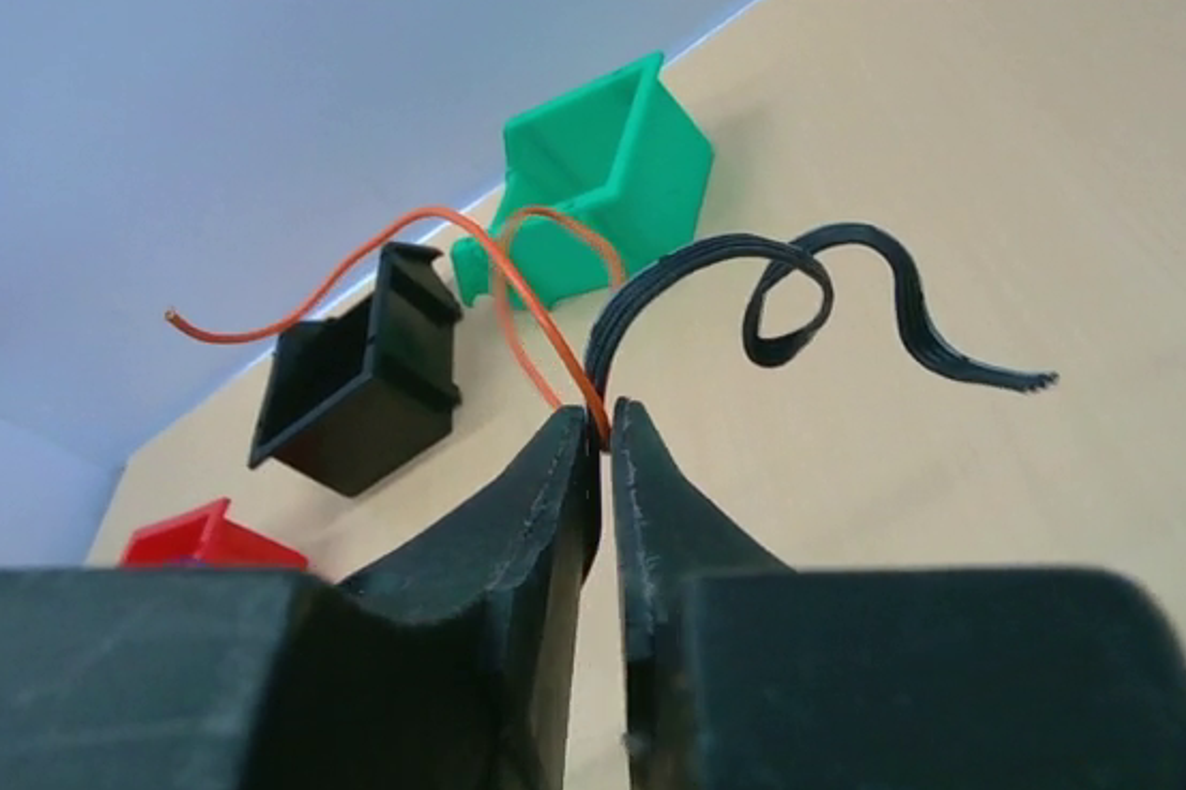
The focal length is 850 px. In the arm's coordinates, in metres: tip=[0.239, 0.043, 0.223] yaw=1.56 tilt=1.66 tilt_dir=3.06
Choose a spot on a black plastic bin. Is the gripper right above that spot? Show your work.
Black plastic bin: at (360, 395)
Spot straight below the gripper: (1021, 756)
Error right in the image ≈ -0.297 m
Error up in the image ≈ 0.250 m
Image right, in the arm's axes = (cos(yaw), sin(yaw)) = (cos(1.56), sin(1.56)) = (0.011, 1.000)
Image up, in the arm's axes = (-sin(yaw), cos(yaw)) = (-1.000, 0.011)
Move = error right × image right + error up × image up = -0.297 × (0.011, 1.000) + 0.250 × (-1.000, 0.011) = (-0.253, -0.294) m
Goal = tip + move = (0.239, 0.043) + (-0.253, -0.294) = (-0.014, -0.251) m
Distance to move = √((-0.253)² + (-0.294)²) = 0.388 m
Lined up (within 0.02 m)? 0.388 ≥ 0.02, so no
